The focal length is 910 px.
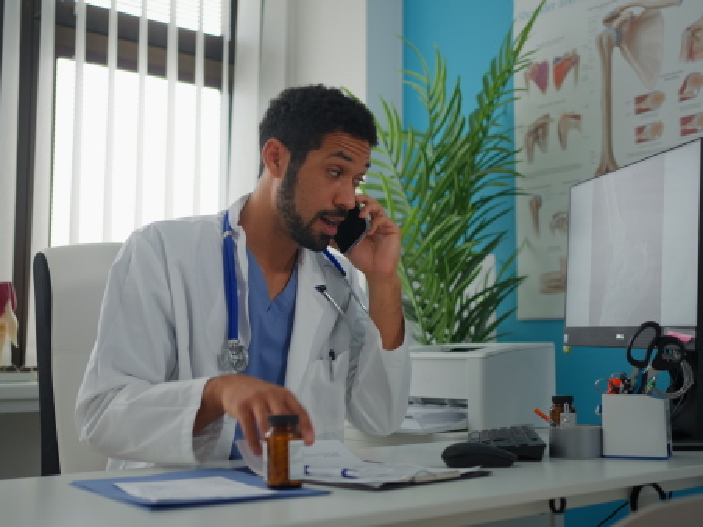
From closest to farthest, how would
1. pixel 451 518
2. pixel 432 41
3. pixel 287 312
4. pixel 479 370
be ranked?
1. pixel 451 518
2. pixel 287 312
3. pixel 479 370
4. pixel 432 41

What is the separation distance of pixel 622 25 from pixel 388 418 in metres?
1.58

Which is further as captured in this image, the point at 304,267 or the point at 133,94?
the point at 133,94

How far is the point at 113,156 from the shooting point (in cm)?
368

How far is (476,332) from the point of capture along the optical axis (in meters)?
3.03

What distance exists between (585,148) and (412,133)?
0.57m

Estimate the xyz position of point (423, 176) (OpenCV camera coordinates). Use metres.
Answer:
(0.24, -0.29, 3.07)

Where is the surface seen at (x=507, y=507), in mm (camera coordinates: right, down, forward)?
(204, 319, 1181)

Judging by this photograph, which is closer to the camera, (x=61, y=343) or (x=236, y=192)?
(x=61, y=343)

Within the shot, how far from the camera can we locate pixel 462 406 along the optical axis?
2.42m

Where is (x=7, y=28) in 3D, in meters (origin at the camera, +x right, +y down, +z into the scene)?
(-1.31, -0.89, 3.50)

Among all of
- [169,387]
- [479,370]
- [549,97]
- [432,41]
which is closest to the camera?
[169,387]

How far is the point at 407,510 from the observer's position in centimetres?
105

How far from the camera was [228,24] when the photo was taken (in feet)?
13.6

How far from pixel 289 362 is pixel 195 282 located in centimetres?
25

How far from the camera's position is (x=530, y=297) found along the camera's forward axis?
306cm

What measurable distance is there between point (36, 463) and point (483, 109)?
6.75 ft

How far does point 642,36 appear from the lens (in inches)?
107

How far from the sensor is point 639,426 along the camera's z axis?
4.99ft

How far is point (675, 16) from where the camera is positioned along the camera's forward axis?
2637mm

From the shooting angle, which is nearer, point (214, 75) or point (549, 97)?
point (549, 97)

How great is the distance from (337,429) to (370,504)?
2.60 feet

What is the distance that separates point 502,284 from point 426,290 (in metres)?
0.25
